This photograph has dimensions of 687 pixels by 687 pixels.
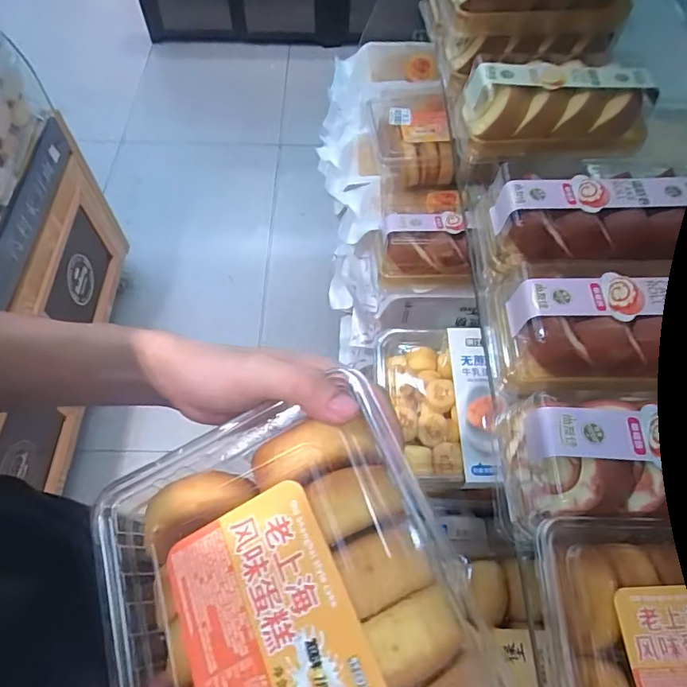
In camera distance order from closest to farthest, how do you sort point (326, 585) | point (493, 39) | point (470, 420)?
point (326, 585)
point (470, 420)
point (493, 39)

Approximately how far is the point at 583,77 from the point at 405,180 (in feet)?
0.805

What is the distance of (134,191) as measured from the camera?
169.9 centimetres

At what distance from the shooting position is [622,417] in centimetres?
35.0

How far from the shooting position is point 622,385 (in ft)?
1.372

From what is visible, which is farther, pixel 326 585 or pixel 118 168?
pixel 118 168

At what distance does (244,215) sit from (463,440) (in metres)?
1.401

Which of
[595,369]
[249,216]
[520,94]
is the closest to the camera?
[595,369]

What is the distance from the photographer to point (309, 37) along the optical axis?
222.2 centimetres

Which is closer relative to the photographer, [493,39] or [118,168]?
[493,39]

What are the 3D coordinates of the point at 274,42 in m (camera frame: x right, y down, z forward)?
(-0.291, -1.274, 2.108)

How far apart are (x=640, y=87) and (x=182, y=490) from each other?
24.50 inches

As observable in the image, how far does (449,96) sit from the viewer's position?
0.659m

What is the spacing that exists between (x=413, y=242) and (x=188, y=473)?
44.2 cm

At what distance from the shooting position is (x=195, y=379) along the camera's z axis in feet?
0.836

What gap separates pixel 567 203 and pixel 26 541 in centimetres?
48.3

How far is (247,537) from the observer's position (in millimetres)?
217

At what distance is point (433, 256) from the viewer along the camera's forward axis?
62.4 cm

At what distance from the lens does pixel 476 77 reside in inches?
22.86

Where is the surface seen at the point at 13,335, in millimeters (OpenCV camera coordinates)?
(-190, -4, 287)

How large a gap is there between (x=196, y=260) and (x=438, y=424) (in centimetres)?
135.3

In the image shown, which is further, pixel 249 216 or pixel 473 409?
pixel 249 216

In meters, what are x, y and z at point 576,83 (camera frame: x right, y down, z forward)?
(0.257, -0.287, 0.548)
